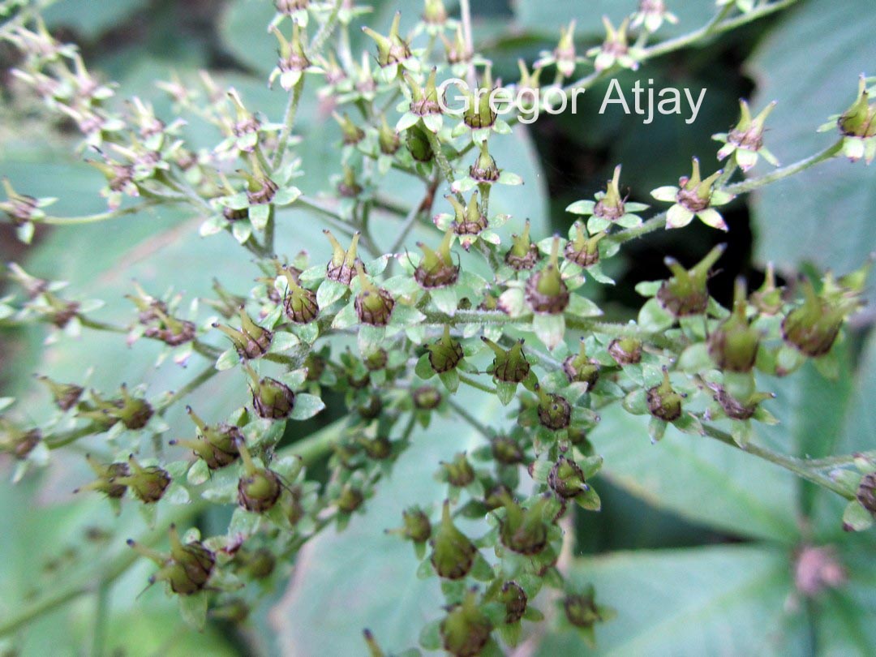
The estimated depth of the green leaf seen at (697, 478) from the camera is 156 millimetres.
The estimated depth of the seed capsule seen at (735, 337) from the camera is 75 millimetres.
